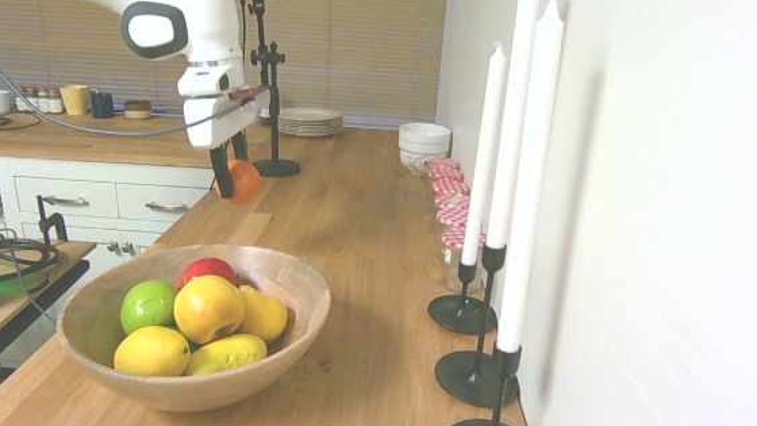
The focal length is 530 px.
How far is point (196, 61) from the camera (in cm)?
81.0
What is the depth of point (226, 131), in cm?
83.9
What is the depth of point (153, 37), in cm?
78.6
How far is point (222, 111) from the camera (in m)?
0.832
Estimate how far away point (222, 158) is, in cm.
84.6
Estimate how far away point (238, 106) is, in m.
0.890
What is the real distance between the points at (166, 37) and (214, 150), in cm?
18.2
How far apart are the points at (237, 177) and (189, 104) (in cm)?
19.6
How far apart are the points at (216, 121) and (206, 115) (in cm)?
3.2
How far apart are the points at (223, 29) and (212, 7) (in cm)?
3.4
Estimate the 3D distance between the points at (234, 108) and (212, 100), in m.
0.094
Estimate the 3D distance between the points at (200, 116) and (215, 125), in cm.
3.0
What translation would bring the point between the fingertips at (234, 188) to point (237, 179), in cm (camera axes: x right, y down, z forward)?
-0.2, -1.7, 2.8
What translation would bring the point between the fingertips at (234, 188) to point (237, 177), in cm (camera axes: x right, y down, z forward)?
-0.1, -1.9, 2.7
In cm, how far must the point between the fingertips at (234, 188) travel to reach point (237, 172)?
3.7
